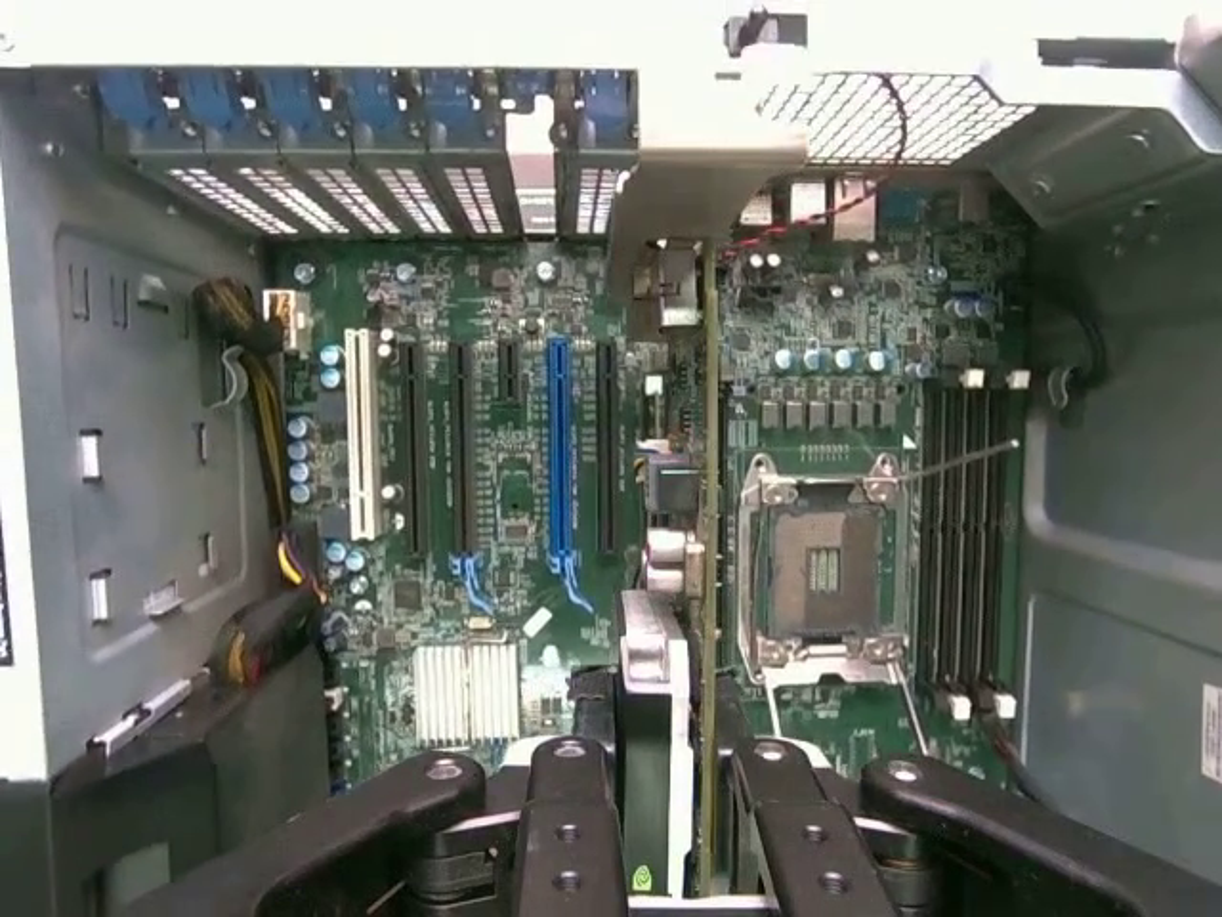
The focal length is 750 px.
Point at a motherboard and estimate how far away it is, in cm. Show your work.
Location: (493, 425)
Opposite edges: (291, 495), (1018, 480)
Span in the image = sqrt((1018 - 291)^2 + (495 - 480)^2) = 727 px
Actual span: about 31.6 cm
Depth = focal length * actual span / span in the image = 750 * 31.6 / 727 = 32.6 cm
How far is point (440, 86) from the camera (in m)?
0.194
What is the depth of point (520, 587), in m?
0.326
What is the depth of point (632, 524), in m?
0.324
